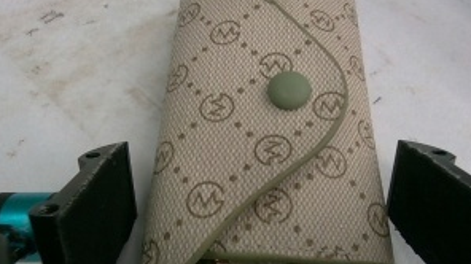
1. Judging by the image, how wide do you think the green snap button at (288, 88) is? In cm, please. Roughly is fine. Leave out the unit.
1
